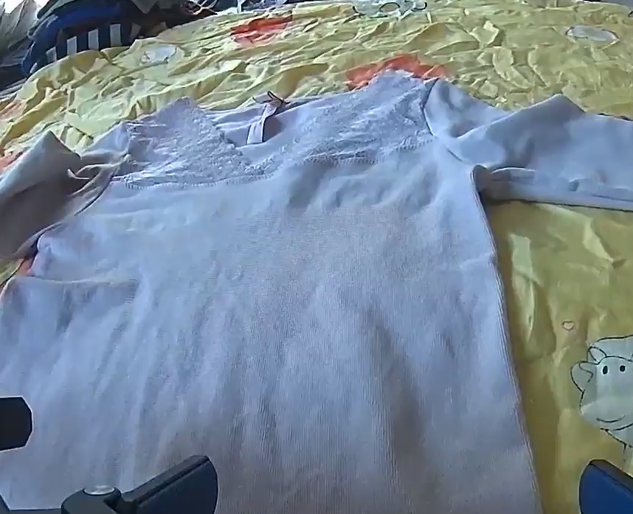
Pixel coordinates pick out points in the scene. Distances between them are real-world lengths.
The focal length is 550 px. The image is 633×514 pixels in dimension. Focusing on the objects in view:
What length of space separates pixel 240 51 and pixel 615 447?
23.82 inches

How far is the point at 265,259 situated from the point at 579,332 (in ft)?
0.522

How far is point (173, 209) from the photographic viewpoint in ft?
1.155

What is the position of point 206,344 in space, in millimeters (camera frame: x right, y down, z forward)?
(-50, 38, 245)

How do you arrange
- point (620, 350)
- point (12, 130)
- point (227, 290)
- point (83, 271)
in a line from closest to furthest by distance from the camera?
point (620, 350)
point (227, 290)
point (83, 271)
point (12, 130)

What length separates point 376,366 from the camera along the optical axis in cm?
21.7

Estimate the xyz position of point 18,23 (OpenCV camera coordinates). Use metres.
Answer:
(-0.735, -0.585, 1.118)

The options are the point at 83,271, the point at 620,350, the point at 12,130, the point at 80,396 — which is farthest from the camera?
the point at 12,130

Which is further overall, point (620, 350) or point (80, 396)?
point (80, 396)

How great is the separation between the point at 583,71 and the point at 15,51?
1.107 meters

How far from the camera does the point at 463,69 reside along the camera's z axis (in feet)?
1.610

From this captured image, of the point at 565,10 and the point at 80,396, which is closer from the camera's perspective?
the point at 80,396

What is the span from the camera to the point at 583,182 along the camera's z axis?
29.1 centimetres

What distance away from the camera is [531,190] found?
11.69 inches

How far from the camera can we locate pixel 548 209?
29.0 cm

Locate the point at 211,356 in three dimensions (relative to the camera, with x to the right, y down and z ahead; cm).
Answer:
(-4.7, 4.3, 23.9)

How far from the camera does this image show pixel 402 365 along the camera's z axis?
0.215 meters

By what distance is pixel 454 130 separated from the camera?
1.190 feet

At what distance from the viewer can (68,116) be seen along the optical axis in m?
0.586

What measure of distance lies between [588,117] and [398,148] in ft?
0.468

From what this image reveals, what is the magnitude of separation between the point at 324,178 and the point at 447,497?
22.2cm

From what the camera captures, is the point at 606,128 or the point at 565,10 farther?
the point at 565,10

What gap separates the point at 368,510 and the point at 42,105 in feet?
2.159
